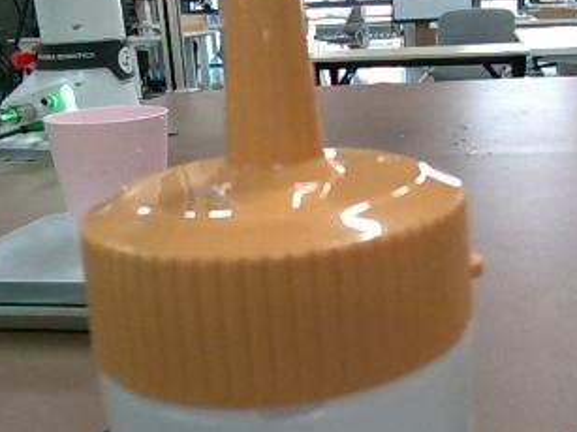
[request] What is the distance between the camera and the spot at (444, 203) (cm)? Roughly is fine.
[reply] Close to 9 cm.
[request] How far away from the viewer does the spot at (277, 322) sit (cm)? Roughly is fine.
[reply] It's 8 cm away.
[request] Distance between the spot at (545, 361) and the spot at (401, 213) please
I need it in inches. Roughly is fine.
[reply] 12 in or so.
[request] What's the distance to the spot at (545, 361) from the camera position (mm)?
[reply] 364 mm, roughly.
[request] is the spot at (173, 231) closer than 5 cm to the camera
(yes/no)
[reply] No.
